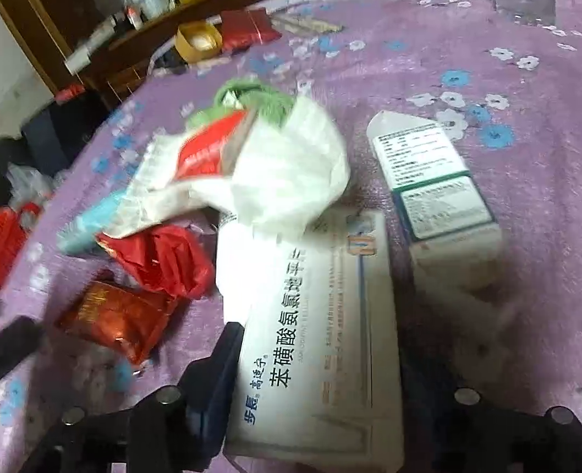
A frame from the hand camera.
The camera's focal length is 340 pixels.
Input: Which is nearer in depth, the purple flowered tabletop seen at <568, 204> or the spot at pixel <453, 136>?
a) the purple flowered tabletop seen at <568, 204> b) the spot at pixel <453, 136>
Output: a) the purple flowered tabletop seen at <568, 204>
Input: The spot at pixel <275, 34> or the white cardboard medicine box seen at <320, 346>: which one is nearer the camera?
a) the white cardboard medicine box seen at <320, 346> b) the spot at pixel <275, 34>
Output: a) the white cardboard medicine box seen at <320, 346>
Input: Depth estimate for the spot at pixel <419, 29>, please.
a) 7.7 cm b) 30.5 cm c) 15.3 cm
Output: b) 30.5 cm
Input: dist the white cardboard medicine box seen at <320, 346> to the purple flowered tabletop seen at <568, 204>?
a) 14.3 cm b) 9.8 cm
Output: a) 14.3 cm
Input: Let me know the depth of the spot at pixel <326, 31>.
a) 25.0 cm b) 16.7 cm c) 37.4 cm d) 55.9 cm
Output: c) 37.4 cm
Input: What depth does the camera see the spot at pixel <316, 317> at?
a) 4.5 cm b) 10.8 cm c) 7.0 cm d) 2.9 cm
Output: b) 10.8 cm
